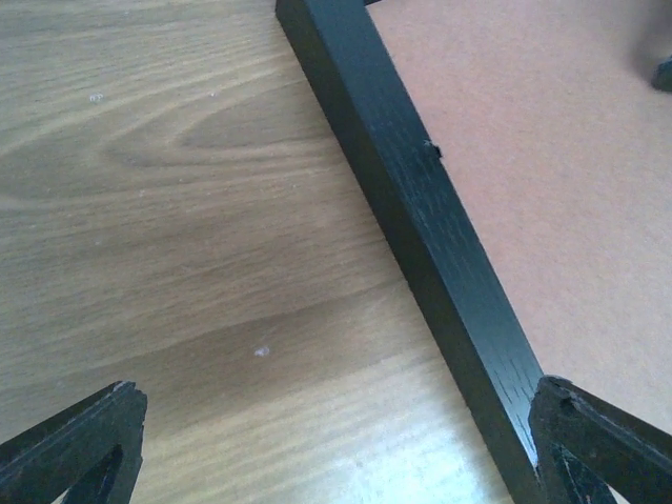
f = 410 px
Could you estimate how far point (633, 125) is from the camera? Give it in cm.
Maybe 17.8 centimeters.

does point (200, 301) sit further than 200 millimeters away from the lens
No.

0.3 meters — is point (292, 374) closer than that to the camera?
Yes.

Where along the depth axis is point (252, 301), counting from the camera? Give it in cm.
I'd say 13.5 centimeters.

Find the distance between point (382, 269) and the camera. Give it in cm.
About 14.6 centimeters from the camera.

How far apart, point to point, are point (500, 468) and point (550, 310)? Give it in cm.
approx 6.2 centimeters

